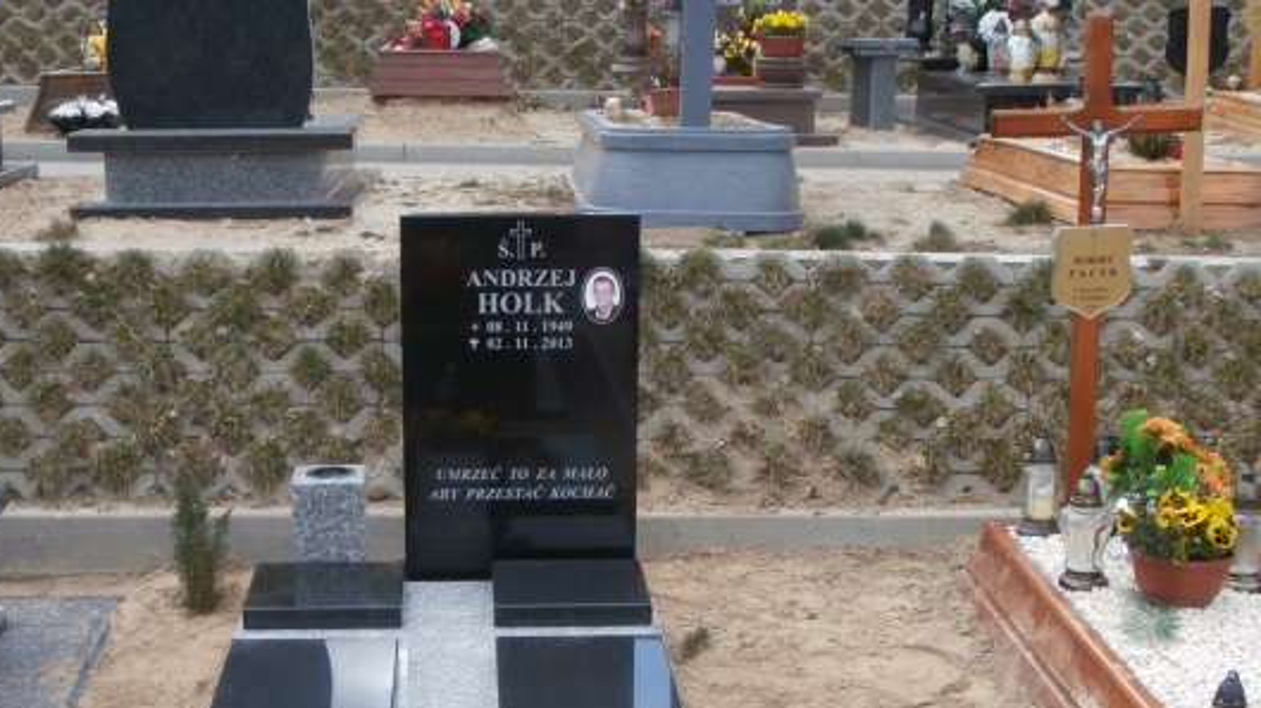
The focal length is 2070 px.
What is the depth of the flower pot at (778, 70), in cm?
959.3
